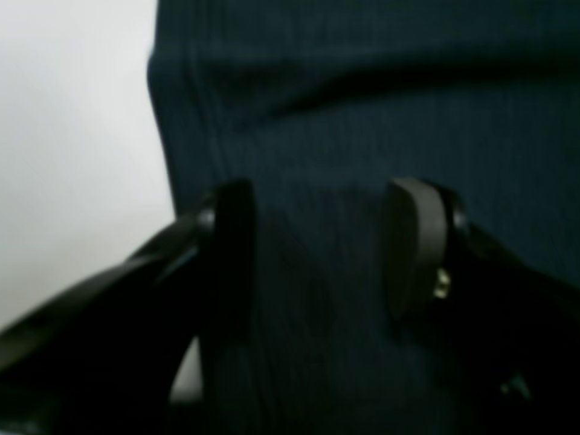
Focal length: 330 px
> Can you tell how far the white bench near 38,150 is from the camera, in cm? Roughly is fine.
~15cm
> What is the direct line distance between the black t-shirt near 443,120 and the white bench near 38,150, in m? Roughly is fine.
~0.16m
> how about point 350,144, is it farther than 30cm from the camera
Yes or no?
No
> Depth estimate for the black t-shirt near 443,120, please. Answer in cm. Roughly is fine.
~12cm
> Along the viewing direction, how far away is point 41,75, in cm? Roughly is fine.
~15cm
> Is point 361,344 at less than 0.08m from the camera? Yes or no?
No
